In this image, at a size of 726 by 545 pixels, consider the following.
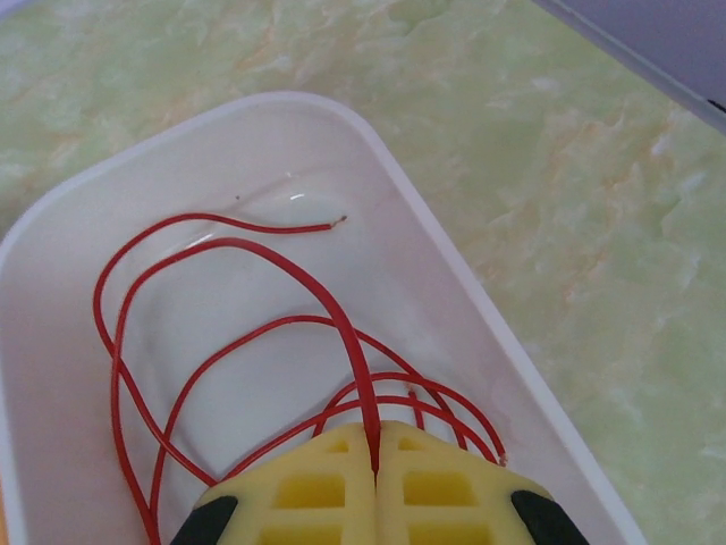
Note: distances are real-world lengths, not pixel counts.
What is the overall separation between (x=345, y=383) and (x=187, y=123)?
13.1 cm

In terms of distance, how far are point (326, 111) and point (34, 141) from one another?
0.711ft

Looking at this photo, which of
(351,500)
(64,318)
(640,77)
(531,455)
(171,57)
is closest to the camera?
(351,500)

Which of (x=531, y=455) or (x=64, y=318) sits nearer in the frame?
(x=531, y=455)

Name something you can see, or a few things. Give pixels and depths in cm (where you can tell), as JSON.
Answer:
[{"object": "red cable", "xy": [365, 399]}, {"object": "white tray", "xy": [445, 293], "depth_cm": 16.8}]

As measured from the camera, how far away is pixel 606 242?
21.4cm

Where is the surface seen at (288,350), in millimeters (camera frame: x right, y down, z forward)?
(-36, 36, 207)

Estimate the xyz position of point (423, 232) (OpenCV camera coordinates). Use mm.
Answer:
(21, -15, 158)

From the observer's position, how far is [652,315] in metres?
0.199

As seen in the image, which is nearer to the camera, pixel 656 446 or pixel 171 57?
pixel 656 446

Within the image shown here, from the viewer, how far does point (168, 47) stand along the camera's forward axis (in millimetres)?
295

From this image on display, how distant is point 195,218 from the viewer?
21.7 cm

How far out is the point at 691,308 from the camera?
0.199 meters

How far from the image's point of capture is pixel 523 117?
245 millimetres

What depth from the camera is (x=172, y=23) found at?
0.303 m

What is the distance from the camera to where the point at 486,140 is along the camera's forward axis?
0.794 feet

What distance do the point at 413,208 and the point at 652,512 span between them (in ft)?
0.499

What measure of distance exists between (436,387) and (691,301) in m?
0.125
